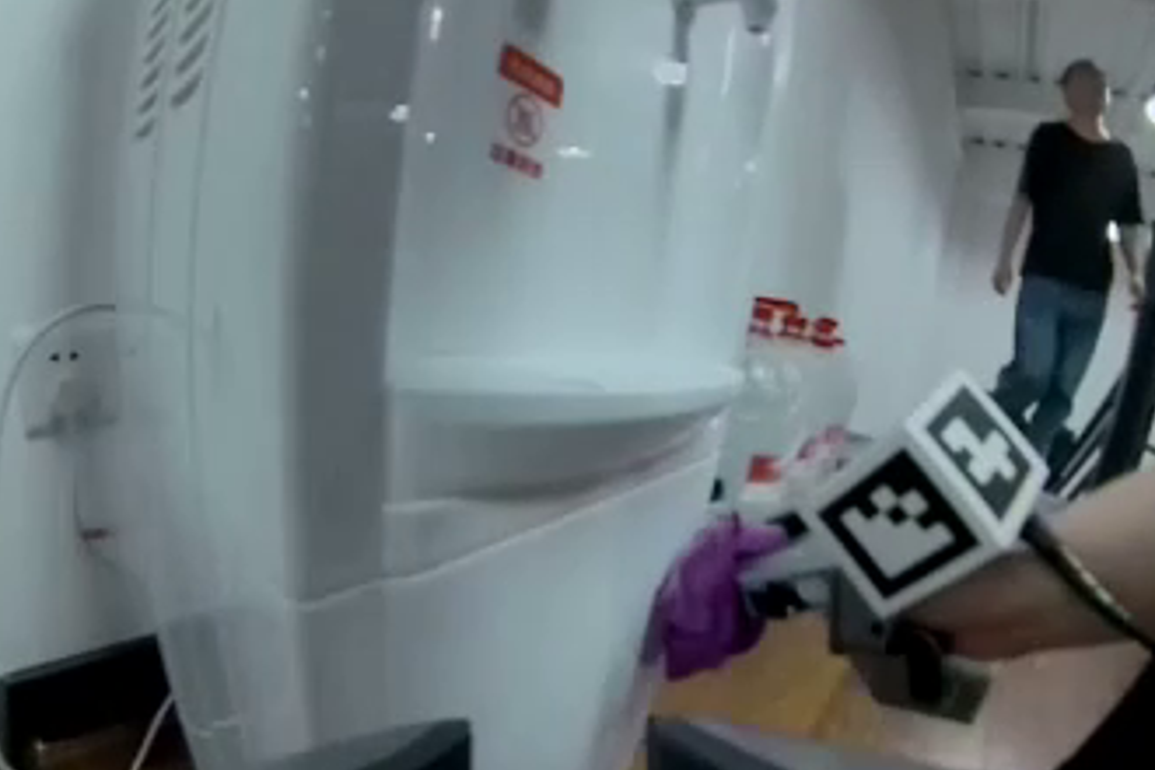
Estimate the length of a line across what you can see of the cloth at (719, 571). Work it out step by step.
Physical size ≈ 10.6 cm
Edges: (691, 673), (736, 514)
Size in pixels = √((736 - 691)² + (673 - 514)²) = 165 px
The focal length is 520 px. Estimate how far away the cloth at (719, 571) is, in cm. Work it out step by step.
Distance from the camera = focal length · physical size / size in pixels = 520 · 10.6 / 165 = 33.4 cm
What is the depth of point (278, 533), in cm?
12.7
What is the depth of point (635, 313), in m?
0.260
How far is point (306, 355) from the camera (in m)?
0.112
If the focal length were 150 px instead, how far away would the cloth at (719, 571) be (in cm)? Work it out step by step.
Distance from the camera = focal length · physical size / size in pixels = 150 · 10.6 / 165 = 9.6 cm
